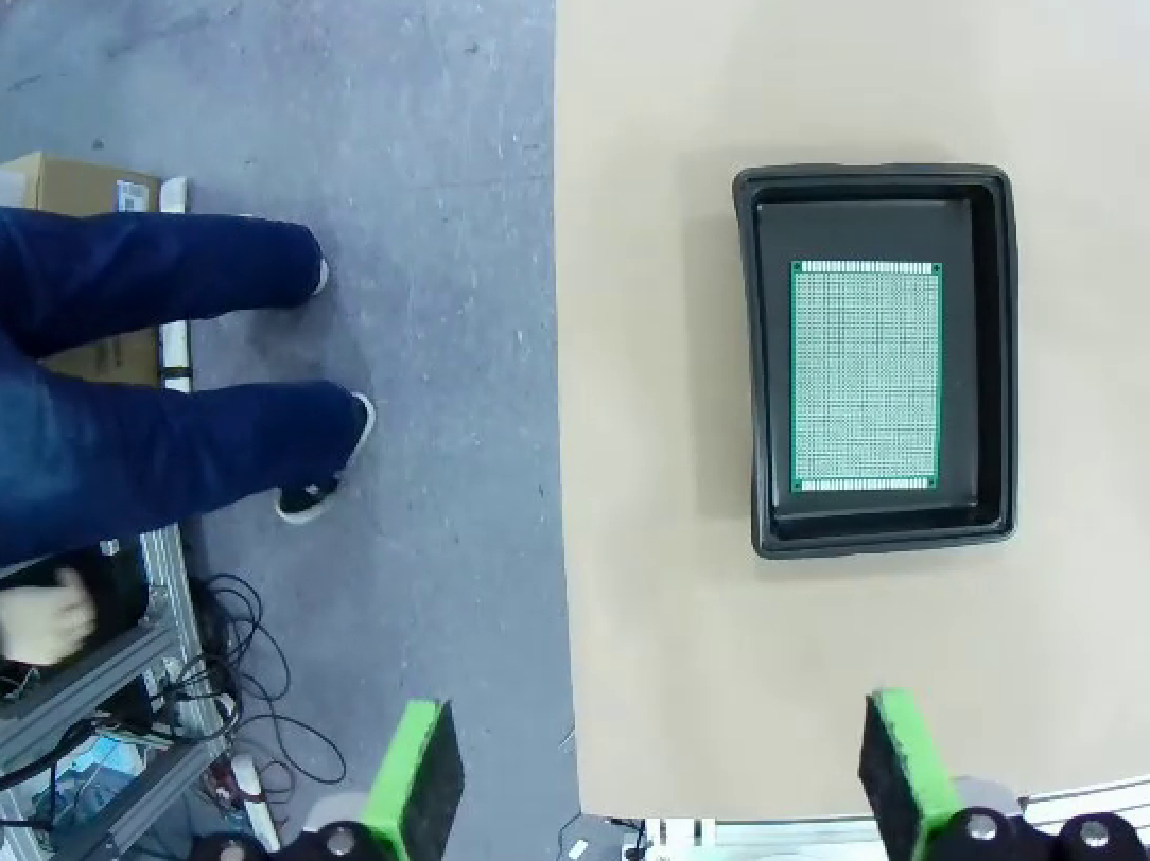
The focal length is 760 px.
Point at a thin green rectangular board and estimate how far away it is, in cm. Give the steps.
Pixel: (864, 317)
Endpoints: (867, 261), (867, 488)
Size in pixels = 488 - 261 = 227 px
True size ≈ 11.9 cm
Distance = focal length * true size / size in pixels = 760 * 11.9 / 227 = 39.8 cm
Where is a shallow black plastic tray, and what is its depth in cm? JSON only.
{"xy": [803, 213], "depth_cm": 36.6}
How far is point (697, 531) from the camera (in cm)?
40.9
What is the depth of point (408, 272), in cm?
124.9
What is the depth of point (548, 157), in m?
1.193
